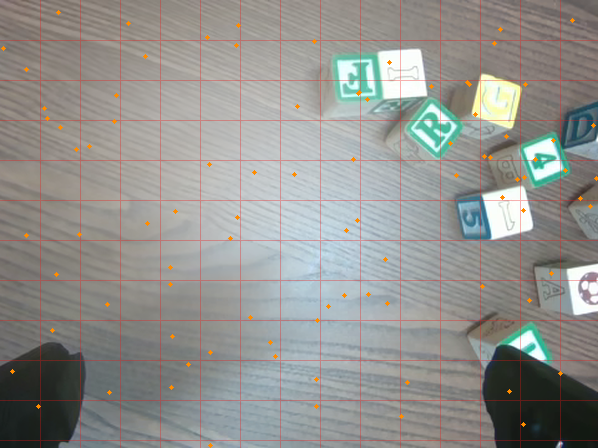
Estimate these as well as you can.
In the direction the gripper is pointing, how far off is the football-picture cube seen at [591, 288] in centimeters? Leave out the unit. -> 14.6
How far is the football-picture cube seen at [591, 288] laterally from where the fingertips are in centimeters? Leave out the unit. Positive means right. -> 21.0
